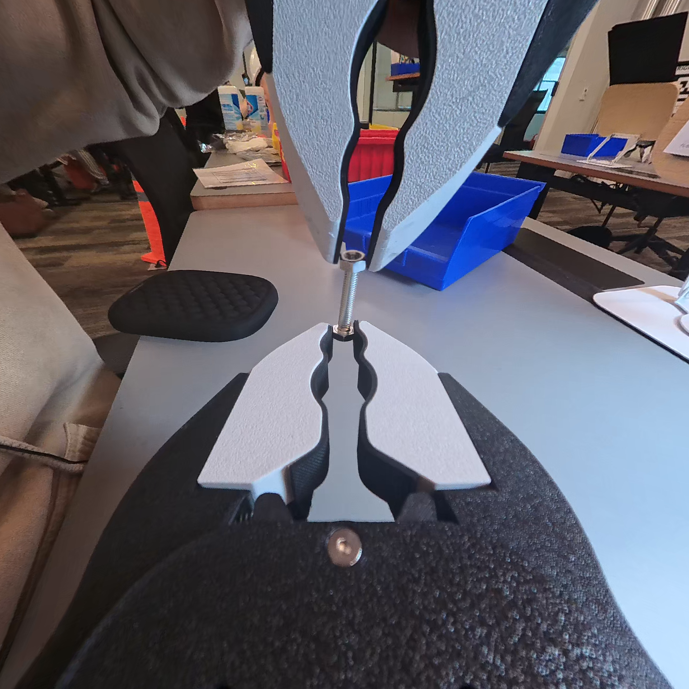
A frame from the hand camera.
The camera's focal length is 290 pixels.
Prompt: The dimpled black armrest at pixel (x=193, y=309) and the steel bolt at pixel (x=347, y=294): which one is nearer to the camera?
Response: the steel bolt

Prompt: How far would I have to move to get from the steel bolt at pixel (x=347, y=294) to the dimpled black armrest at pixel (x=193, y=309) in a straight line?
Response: 264 mm

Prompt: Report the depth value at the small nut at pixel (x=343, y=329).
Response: 127 mm

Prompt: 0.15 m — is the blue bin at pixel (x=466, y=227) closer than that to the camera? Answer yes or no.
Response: no

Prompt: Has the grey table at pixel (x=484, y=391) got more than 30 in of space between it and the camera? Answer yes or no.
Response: no

